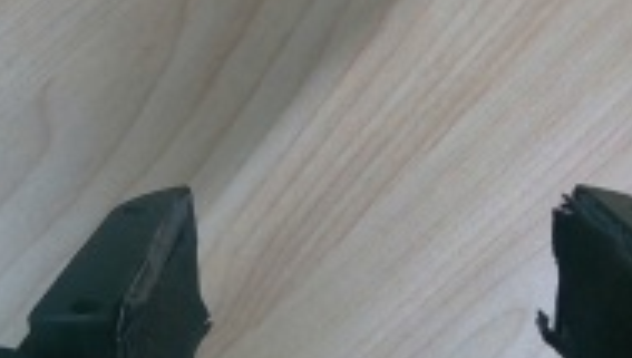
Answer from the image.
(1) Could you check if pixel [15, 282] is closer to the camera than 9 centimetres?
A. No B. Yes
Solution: A. No
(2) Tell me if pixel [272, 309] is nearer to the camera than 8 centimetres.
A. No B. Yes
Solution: A. No
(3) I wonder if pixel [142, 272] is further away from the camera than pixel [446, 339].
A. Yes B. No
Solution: B. No
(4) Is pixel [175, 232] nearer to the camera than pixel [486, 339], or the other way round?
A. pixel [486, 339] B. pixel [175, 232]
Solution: B. pixel [175, 232]
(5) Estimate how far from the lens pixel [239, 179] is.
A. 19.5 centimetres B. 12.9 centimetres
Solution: A. 19.5 centimetres
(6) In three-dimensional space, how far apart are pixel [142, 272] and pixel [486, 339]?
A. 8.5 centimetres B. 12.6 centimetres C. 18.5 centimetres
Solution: B. 12.6 centimetres
